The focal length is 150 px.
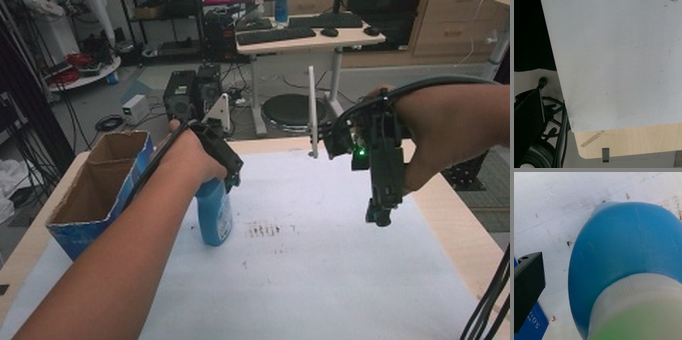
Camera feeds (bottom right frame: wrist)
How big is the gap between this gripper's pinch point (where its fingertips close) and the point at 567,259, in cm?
12.5

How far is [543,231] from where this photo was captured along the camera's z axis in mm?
215

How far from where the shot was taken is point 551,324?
26.2 centimetres

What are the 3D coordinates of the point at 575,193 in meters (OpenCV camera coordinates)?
(-0.030, -0.082, 0.199)

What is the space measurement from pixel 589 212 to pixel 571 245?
2.09 inches

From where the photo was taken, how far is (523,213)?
0.207 meters

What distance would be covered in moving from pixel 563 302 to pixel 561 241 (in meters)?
0.102

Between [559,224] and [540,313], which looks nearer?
[559,224]

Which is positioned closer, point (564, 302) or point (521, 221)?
point (521, 221)

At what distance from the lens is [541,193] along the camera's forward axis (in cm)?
20.0

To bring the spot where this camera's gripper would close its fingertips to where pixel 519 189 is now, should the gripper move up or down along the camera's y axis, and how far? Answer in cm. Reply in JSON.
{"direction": "up", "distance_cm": 9.5}

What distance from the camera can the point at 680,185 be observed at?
7.67 inches

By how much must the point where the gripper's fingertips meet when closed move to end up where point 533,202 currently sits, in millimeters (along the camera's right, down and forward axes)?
(-95, -80, 89)

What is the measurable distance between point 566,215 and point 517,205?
0.226 feet

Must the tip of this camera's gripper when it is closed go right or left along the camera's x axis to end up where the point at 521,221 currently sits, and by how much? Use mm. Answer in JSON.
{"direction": "left", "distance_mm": 115}

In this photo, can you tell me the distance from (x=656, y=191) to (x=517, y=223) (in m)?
0.194

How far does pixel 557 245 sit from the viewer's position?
0.723 ft

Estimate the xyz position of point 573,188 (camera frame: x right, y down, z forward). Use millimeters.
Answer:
(-33, -88, 198)

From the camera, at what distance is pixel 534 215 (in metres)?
0.208

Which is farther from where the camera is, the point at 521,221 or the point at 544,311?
the point at 544,311

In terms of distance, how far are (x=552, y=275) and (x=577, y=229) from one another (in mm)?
82

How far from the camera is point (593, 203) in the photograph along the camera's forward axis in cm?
20.3

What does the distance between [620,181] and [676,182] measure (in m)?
0.071

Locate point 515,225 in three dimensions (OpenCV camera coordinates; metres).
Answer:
(-0.117, -0.043, 0.212)

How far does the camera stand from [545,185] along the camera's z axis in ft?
0.645
